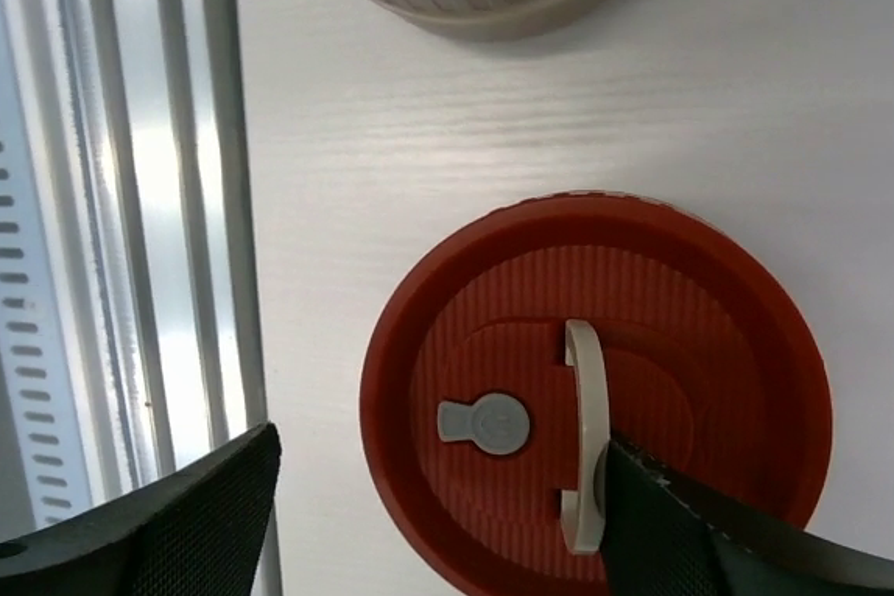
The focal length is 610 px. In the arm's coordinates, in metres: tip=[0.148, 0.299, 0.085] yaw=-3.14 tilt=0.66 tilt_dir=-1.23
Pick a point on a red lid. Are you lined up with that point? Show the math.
Red lid: at (715, 369)
Where the gripper would land, going straight down: (444, 411)
Offset right in the picture ~ 0.068 m
Offset up in the picture ~ 0.015 m
Picture right, in the arm's axes = (cos(yaw), sin(yaw)) = (cos(-3.14), sin(-3.14)) = (-1.000, -0.002)
Picture up, in the arm's axes = (-sin(yaw), cos(yaw)) = (0.002, -1.000)
Move = offset right * picture right + offset up * picture up = 0.068 * (-1.000, -0.002) + 0.015 * (0.002, -1.000) = (-0.068, -0.015) m
Target = tip + move = (0.148, 0.299) + (-0.068, -0.015) = (0.080, 0.284) m
Length of the move = sqrt((-0.068)**2 + (-0.015)**2) = 0.070 m
Lined up (within 0.02 m)? 0.070 >= 0.02, so no
